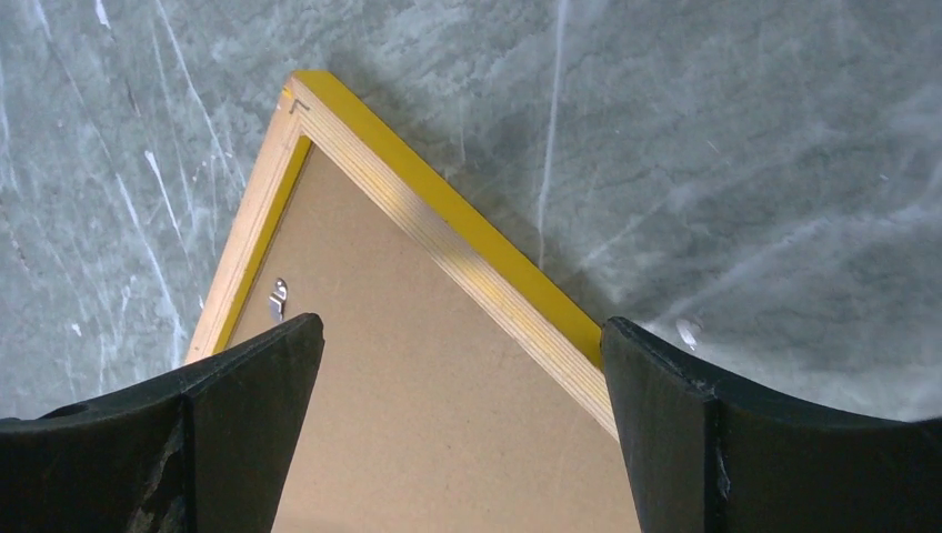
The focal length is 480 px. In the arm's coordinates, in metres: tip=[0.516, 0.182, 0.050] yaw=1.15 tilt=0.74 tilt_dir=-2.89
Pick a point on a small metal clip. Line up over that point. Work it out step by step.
Small metal clip: pixel (278, 298)
Spot straight below the gripper: (485, 307)
Offset right in the picture ≈ -0.118 m
Offset up in the picture ≈ -0.022 m
Picture right, in the arm's axes = (cos(yaw), sin(yaw)) = (cos(1.15), sin(1.15)) = (0.408, 0.913)
Picture up, in the arm's axes = (-sin(yaw), cos(yaw)) = (-0.913, 0.408)
Move = offset right · picture right + offset up · picture up = -0.118 · (0.408, 0.913) + (-0.022) · (-0.913, 0.408) = (-0.028, -0.117) m
Goal = tip + move = (0.516, 0.182) + (-0.028, -0.117) = (0.488, 0.065) m
Length of the move = √((-0.028)² + (-0.117)²) = 0.120 m
Lined up to begin with (within 0.02 m)? 0.120 ≥ 0.02, so no
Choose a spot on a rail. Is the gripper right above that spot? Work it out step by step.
Rail: pixel (467, 250)
Spot straight below the gripper: (485, 307)
Offset right in the picture ≈ -0.005 m
Offset up in the picture ≈ 0.019 m
Picture right, in the arm's axes = (cos(yaw), sin(yaw)) = (cos(1.15), sin(1.15)) = (0.408, 0.913)
Picture up, in the arm's axes = (-sin(yaw), cos(yaw)) = (-0.913, 0.408)
Move = offset right · picture right + offset up · picture up = -0.005 · (0.408, 0.913) + 0.019 · (-0.913, 0.408) = (-0.019, 0.003) m
Goal = tip + move = (0.516, 0.182) + (-0.019, 0.003) = (0.497, 0.185) m
Length of the move = √((-0.019)² + 0.003²) = 0.019 m
Lined up (within 0.02 m)? 0.019 < 0.02, so yes
